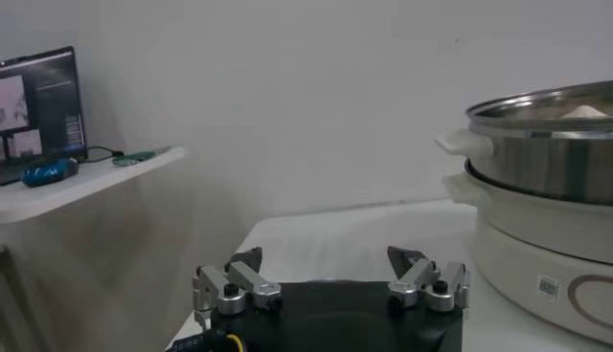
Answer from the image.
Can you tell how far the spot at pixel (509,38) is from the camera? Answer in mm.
Approximately 593 mm
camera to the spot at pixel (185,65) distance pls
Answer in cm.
Approximately 71.4 cm
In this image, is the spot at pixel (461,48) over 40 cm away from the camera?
Yes
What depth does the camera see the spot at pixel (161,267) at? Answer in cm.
Approximately 89.1 cm
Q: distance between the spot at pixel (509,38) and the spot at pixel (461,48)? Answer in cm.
Approximately 8.6 cm
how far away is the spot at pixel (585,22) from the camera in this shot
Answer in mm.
Approximately 567 mm
